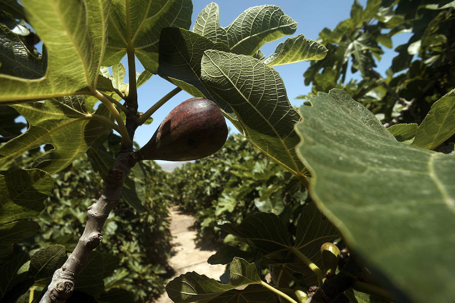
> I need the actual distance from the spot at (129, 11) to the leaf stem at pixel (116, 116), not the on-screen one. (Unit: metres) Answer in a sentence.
As the crow flies, the spot at (129, 11) to the leaf stem at pixel (116, 116) is 0.073 meters.
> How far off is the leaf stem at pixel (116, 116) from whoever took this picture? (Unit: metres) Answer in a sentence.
The leaf stem at pixel (116, 116) is at a depth of 0.190 meters.
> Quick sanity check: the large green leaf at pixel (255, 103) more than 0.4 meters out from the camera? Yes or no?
no
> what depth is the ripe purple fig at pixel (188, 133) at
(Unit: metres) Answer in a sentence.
Relative to the camera, the ripe purple fig at pixel (188, 133) sits at a depth of 0.185 meters.
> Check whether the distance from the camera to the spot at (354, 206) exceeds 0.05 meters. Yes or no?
yes
